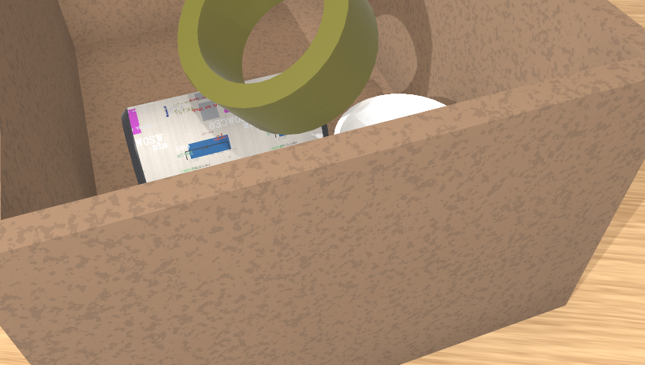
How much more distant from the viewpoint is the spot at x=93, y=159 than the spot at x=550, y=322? About 8.8 cm.
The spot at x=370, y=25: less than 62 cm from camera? yes
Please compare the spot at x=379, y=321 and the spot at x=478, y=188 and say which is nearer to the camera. The spot at x=478, y=188 is in front.
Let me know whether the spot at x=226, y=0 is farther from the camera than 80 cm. no
